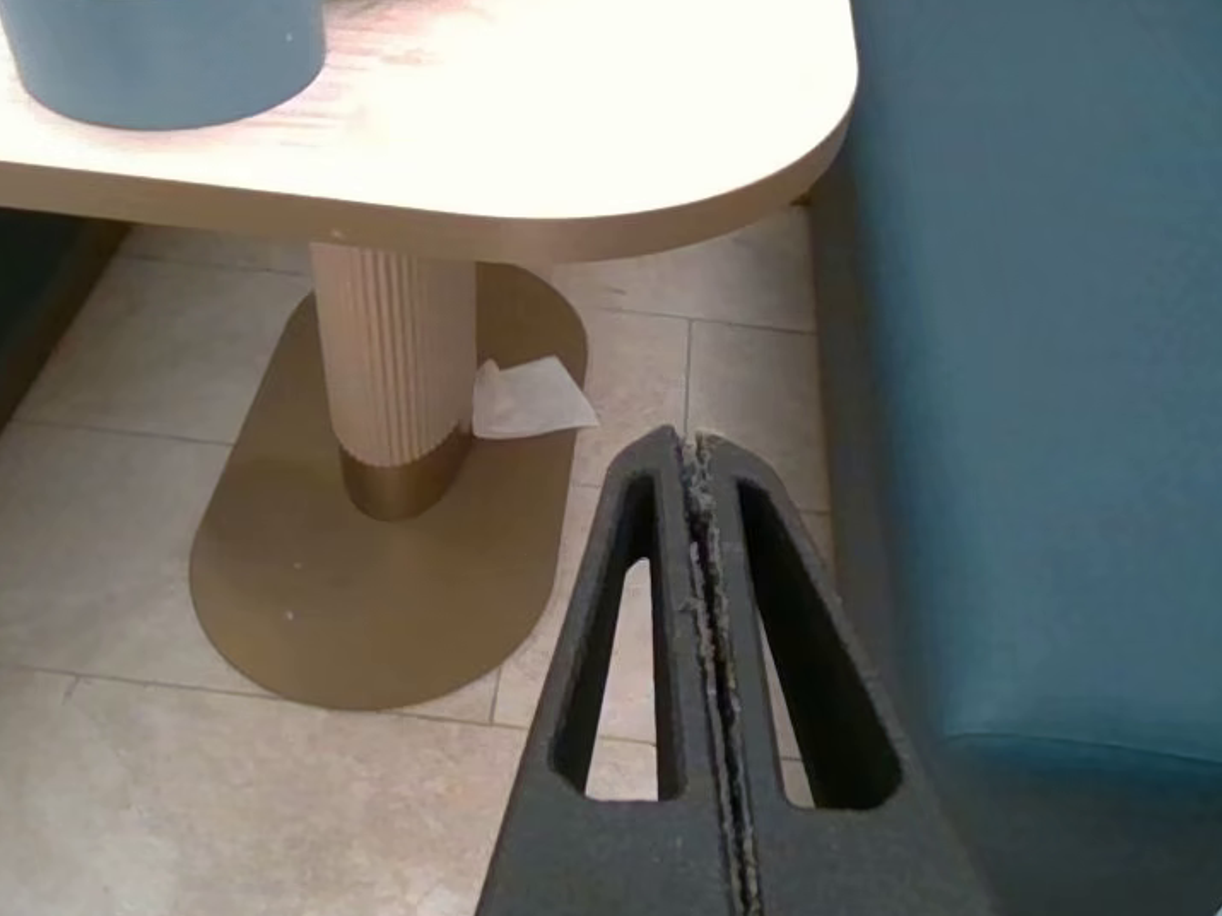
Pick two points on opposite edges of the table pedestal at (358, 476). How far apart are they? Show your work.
Real size: about 38.1 cm
Edges: (231, 454), (563, 512)
Size in pixels = sqrt((563 - 231)^2 + (512 - 454)^2) = 337 px
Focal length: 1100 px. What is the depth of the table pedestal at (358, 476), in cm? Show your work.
Depth = focal length * real size / size in pixels = 1100 * 38.1 / 337 = 124.4 cm
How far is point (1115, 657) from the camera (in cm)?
63.6
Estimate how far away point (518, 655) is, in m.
1.09
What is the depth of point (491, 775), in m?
1.02
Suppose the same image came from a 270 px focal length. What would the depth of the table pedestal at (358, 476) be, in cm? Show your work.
Depth = focal length * real size / size in pixels = 270 * 38.1 / 337 = 30.5 cm
